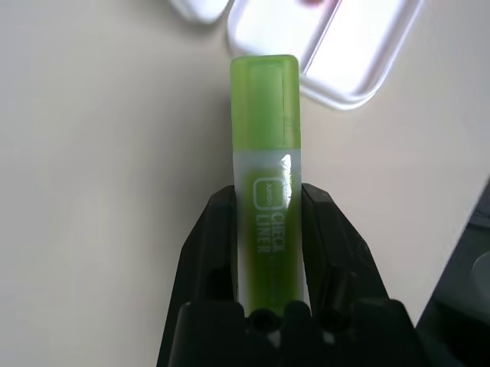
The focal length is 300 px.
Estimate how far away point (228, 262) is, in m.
0.082
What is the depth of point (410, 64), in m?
0.172
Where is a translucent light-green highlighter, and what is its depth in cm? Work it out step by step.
Position in the image: (266, 153)
Edge pixels: (235, 186), (301, 184)
Apparent size = √((301 − 235)² + (186 − 184)²) = 66 px
True size ≈ 2.4 cm
Distance from the camera = focal length × true size ÷ apparent size = 300 × 2.4 ÷ 66 = 10.9 cm
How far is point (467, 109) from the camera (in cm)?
17.0
